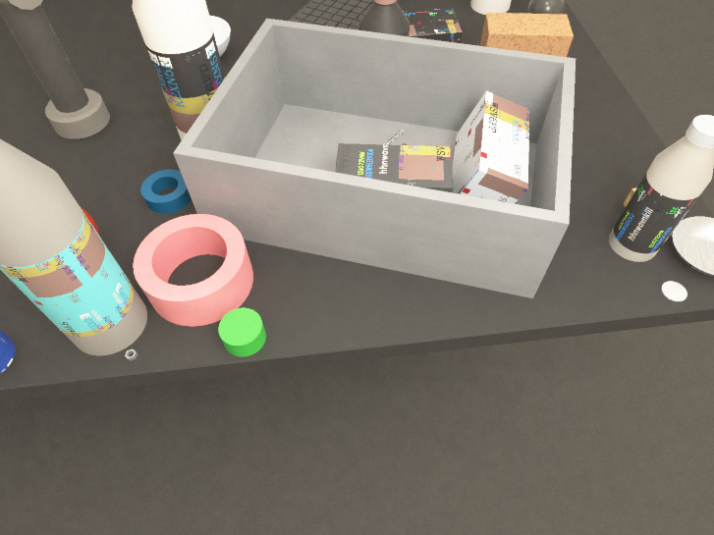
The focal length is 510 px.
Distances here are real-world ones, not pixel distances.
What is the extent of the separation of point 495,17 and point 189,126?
0.441 metres

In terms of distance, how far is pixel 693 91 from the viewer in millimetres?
1852

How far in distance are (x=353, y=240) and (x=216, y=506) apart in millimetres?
786

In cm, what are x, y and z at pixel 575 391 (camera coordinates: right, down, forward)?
(50.9, 28.9, 119.3)

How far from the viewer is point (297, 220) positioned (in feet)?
1.791

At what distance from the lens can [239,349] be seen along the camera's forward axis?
499 millimetres

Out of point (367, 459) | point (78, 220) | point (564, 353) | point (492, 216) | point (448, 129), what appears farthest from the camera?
point (564, 353)

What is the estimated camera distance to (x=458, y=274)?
54.7 cm

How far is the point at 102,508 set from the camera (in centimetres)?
106.1

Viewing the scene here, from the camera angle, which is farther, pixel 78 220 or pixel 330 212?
pixel 330 212

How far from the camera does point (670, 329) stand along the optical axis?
1.285 metres

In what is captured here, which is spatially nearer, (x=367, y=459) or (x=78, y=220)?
(x=78, y=220)

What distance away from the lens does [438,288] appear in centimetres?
55.6

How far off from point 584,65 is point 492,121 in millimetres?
331

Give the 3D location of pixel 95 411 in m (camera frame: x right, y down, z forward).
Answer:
(-0.603, 0.333, 1.185)

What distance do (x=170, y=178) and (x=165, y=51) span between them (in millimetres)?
148

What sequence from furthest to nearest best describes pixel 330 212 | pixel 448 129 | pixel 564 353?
pixel 564 353 → pixel 448 129 → pixel 330 212

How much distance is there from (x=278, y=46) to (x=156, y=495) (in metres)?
0.921

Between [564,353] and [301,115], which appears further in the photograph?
[564,353]

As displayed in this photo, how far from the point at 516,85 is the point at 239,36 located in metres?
0.478

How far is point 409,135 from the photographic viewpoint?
69.9 cm

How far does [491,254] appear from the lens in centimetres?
50.8

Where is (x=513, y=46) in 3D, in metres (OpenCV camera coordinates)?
(0.213, -0.301, 0.705)
